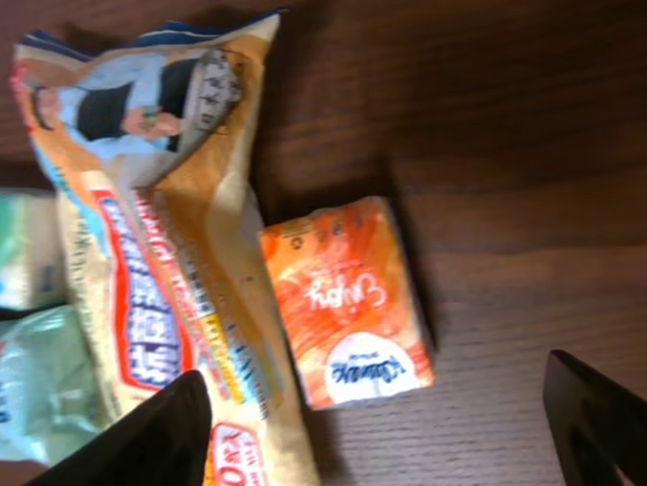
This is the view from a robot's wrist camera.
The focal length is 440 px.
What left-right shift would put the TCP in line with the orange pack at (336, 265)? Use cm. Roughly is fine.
1 cm to the left

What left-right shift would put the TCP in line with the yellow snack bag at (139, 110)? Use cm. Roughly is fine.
7 cm to the left

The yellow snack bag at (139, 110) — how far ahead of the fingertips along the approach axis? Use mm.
~71 mm

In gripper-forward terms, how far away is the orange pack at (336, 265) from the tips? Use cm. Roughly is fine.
~7 cm

